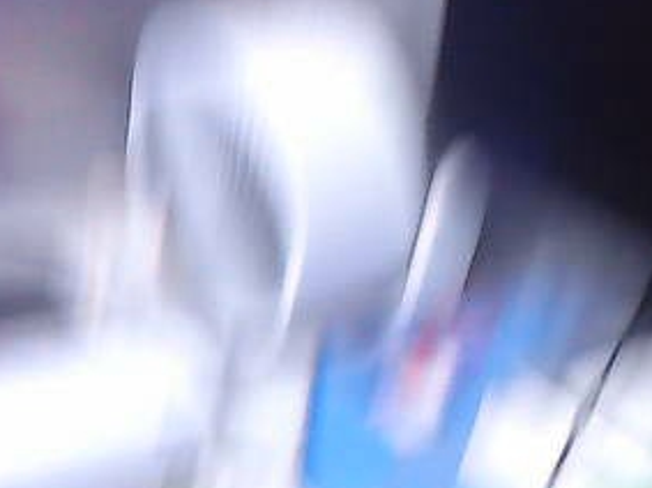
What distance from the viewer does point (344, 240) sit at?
2.216 ft

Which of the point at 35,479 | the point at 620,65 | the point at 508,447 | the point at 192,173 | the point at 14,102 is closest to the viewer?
the point at 620,65

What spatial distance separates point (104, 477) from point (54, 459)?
0.108 ft

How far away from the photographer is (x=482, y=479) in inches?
19.66

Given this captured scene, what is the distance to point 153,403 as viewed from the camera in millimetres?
707

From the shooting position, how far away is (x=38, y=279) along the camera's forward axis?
2.754 feet

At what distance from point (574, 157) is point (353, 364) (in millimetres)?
173

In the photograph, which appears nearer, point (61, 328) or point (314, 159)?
point (314, 159)

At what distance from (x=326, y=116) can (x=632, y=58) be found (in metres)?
0.241

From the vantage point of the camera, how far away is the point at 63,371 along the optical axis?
2.400ft

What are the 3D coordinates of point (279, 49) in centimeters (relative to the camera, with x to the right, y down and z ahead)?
(-2.7, -12.0, 67.5)

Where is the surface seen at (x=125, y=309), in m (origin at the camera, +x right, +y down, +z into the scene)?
(-0.148, 0.050, 0.808)

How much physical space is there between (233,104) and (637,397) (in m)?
0.326

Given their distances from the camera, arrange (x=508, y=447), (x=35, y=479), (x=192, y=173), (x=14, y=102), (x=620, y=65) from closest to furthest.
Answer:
1. (x=620, y=65)
2. (x=508, y=447)
3. (x=35, y=479)
4. (x=192, y=173)
5. (x=14, y=102)

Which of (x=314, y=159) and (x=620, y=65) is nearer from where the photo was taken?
(x=620, y=65)

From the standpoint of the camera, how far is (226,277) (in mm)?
761

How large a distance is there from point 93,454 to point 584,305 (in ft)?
1.027

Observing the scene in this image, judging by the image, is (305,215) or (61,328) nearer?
(305,215)

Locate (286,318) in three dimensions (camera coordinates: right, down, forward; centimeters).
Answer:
(-2.6, 5.0, 69.9)

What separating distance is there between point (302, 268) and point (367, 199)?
0.061 meters

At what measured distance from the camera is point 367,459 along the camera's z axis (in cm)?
56.0

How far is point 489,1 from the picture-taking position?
0.522 m

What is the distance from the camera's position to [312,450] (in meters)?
0.606
